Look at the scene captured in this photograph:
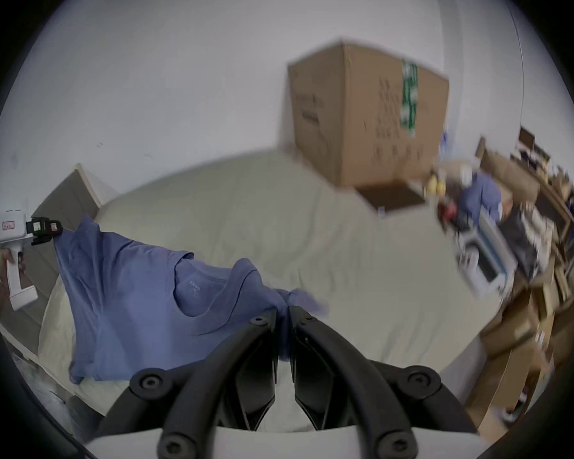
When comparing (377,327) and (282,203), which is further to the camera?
(282,203)

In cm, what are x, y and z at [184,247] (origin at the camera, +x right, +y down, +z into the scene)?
(-30.5, 5.2, 48.2)

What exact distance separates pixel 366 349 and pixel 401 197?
1.823 ft

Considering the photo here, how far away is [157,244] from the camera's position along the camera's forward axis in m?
0.497

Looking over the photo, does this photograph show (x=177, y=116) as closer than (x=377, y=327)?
No

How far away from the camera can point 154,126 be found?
752 mm

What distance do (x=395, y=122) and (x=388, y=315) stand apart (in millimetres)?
599

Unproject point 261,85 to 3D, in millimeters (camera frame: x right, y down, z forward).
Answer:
(-139, -794, 784)

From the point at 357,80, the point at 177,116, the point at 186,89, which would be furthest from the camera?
the point at 177,116

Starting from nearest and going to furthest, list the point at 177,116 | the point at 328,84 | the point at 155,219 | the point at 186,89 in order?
the point at 328,84
the point at 155,219
the point at 186,89
the point at 177,116

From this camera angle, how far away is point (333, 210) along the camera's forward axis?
55.7cm

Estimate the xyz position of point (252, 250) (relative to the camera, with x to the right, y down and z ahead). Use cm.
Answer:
(-8.8, 5.5, 45.8)

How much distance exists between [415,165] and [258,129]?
33.79 inches

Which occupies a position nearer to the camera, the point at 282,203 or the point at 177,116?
the point at 282,203

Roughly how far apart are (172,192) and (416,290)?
1010mm

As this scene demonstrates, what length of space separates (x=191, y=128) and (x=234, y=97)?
300 mm

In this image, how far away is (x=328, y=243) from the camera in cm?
46.0

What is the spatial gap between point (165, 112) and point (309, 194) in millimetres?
934

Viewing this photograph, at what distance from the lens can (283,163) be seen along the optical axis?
849mm

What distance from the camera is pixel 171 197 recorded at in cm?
72.4

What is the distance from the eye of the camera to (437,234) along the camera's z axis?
0.448 meters

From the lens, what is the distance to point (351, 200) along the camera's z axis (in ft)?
1.939

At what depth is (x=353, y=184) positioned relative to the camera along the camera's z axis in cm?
62.9
